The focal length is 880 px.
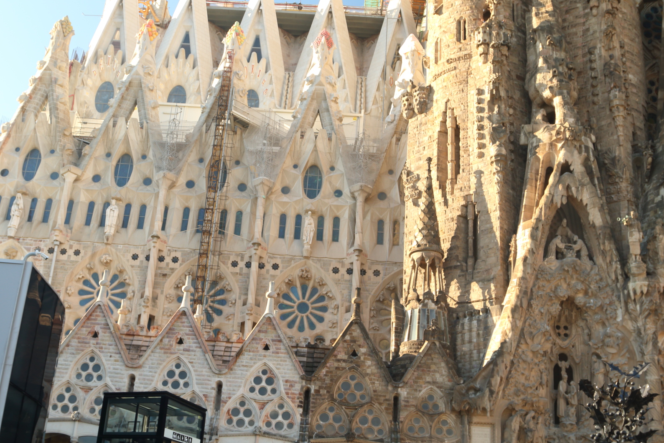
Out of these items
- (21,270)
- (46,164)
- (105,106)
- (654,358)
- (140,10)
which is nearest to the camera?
(21,270)

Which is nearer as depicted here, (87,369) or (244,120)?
(87,369)

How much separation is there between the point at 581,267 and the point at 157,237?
15010 millimetres

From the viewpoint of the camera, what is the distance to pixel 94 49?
4185 cm

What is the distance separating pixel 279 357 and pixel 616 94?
511 inches

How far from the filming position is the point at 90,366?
23.4 metres

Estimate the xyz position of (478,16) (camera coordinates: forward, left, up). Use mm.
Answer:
(28744, -4773, 6651)

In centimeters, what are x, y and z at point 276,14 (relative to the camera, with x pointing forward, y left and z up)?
(4697, 294, 1100)

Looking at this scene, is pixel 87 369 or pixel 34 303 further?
pixel 87 369

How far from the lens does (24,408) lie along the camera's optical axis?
1544 cm

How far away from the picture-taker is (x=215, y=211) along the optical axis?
107 feet

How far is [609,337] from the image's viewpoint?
77.1ft

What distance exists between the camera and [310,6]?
157 ft

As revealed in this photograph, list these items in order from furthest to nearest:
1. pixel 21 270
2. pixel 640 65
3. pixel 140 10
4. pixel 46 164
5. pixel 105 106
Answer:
pixel 140 10
pixel 105 106
pixel 46 164
pixel 640 65
pixel 21 270

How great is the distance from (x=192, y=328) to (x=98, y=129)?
14.8 meters

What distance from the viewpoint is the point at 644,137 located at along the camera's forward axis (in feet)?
89.1

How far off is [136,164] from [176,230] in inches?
124

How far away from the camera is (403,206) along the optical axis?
3249 centimetres

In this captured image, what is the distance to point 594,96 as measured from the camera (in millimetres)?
27549

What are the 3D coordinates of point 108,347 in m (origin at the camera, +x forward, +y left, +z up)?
(23.61, 5.97, -3.36)

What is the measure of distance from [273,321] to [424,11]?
87.7 ft

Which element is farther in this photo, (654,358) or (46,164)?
(46,164)

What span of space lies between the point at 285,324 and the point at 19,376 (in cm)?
1710
